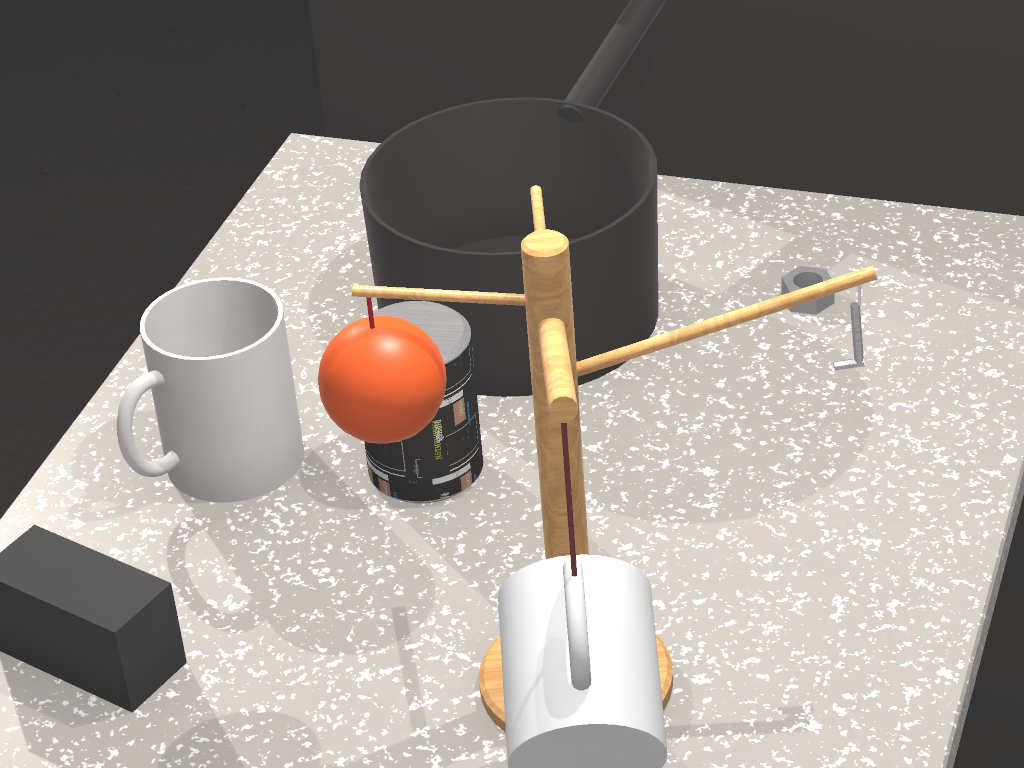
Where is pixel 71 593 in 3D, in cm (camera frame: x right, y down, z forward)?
(-25.3, 12.0, 143.2)

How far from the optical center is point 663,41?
1904 mm

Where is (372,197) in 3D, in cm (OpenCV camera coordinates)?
(-9.5, -12.7, 170.1)

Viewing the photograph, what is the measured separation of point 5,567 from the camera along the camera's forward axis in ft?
4.772

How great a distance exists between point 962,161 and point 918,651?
1.844 ft

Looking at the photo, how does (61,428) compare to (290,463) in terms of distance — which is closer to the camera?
(290,463)

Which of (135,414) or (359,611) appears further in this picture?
(135,414)

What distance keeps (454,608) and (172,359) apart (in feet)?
0.761

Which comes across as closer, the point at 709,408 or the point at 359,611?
the point at 359,611

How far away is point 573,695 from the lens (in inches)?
48.96

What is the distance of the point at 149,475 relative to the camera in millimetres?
1570

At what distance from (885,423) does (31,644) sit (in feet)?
1.829

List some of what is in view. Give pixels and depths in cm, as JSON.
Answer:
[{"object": "block", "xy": [88, 618], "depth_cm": 141.3}]

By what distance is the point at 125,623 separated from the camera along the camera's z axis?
140.7cm

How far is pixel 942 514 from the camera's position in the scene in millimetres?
1532

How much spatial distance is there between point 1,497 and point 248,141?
86.2 centimetres

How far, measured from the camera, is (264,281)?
179.1 centimetres

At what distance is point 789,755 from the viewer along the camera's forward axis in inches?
54.13
